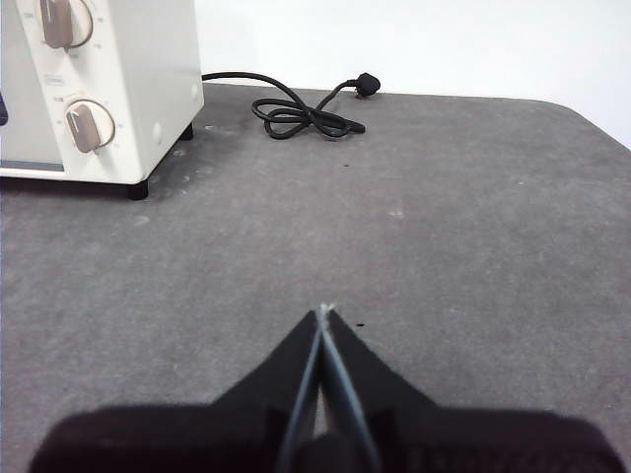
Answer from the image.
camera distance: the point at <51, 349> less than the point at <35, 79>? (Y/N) Y
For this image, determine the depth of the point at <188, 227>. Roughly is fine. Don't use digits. Fifteen inches
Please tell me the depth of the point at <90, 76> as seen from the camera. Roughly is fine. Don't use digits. Thirteen inches
